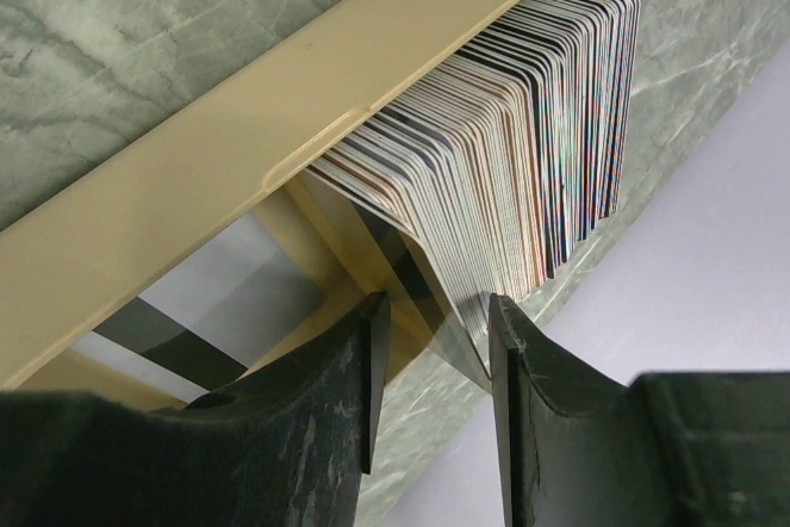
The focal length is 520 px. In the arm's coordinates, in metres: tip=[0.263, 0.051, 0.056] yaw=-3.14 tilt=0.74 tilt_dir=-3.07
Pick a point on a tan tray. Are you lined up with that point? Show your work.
Tan tray: pixel (75, 259)
Where the gripper would land if lowered straight down: (438, 303)
Error right in the picture ≈ -0.065 m
Error up in the picture ≈ 0.052 m
Picture right, in the arm's axes = (cos(yaw), sin(yaw)) = (cos(-3.14), sin(-3.14)) = (-1.000, -0.002)
Picture up, in the arm's axes = (-sin(yaw), cos(yaw)) = (0.002, -1.000)
Move = error right × picture right + error up × picture up = -0.065 × (-1.000, -0.002) + 0.052 × (0.002, -1.000) = (0.065, -0.052) m
New position = tip + move = (0.263, 0.051) + (0.065, -0.052) = (0.328, -0.001) m
Length of the move = √(0.065² + (-0.052)²) = 0.083 m
Lined up (within 0.02 m)? 0.083 ≥ 0.02, so no
